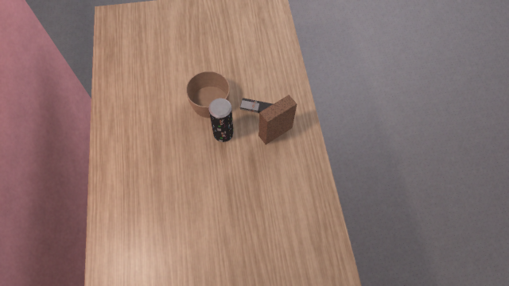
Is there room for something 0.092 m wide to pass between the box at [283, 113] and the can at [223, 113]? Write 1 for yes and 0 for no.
0
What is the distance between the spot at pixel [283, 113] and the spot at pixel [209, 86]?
0.266 m
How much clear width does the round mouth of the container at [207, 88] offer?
0.108 m
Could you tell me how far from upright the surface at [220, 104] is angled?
90 degrees
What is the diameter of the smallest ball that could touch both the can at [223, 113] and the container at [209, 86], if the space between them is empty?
0.021 m
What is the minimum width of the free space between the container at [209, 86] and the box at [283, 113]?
0.110 m
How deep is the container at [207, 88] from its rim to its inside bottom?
0.060 m
